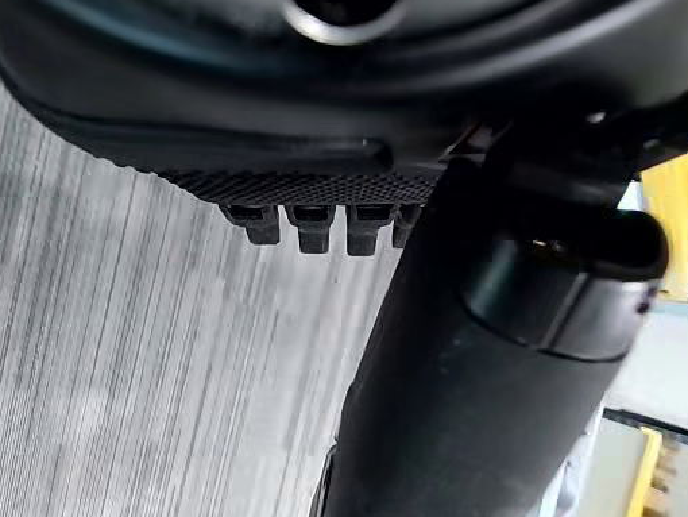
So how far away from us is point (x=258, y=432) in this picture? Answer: About 882 mm.
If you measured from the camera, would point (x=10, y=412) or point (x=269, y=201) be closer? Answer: Point (x=269, y=201).
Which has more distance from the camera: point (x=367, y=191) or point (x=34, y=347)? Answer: Point (x=34, y=347).
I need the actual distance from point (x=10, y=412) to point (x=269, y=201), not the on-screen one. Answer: About 647 mm.
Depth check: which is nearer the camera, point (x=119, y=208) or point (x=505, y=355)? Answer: Point (x=505, y=355).
